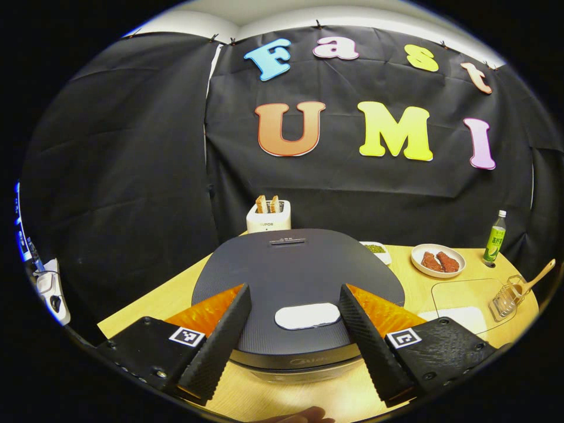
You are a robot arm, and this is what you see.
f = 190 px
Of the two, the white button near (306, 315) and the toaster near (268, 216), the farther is the toaster.
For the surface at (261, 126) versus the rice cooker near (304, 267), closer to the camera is the rice cooker near (304, 267).
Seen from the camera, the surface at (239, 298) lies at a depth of twelve centimetres.
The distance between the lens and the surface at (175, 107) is sixty-nine centimetres.
